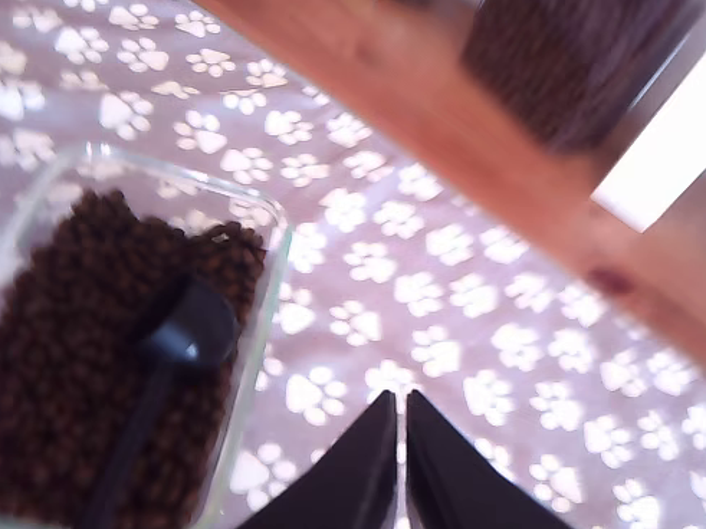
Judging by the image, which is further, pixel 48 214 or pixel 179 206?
pixel 179 206

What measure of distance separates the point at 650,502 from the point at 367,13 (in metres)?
0.451

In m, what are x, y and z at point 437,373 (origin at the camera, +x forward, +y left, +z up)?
(0.380, -0.050, -0.064)

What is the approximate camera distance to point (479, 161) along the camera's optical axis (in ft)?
1.671

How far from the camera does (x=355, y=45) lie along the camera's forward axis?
55.4 centimetres

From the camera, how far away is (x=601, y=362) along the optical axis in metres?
0.420

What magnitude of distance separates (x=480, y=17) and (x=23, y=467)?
46.7 centimetres

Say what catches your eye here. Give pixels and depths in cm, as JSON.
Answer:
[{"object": "desk", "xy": [396, 85], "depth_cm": 53.7}]

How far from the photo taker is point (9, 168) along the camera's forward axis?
1.249 feet

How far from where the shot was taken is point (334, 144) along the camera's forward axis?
0.470 meters

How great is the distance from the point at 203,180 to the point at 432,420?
9.71 inches

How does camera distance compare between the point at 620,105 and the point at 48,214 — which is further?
the point at 620,105

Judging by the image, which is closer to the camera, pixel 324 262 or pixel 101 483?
pixel 101 483

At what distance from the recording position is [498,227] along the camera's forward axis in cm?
46.7

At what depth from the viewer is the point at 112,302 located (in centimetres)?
31.3

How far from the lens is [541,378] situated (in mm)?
398

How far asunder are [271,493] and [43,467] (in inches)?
4.12

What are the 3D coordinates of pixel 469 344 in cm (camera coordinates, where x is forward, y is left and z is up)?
(39.9, -7.2, -4.9)
